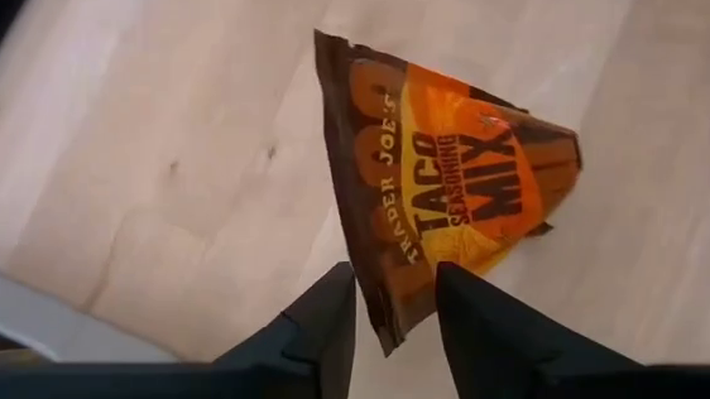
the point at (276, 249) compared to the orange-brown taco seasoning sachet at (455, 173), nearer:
the orange-brown taco seasoning sachet at (455, 173)
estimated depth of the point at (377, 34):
214mm
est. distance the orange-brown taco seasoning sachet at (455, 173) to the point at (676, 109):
159mm
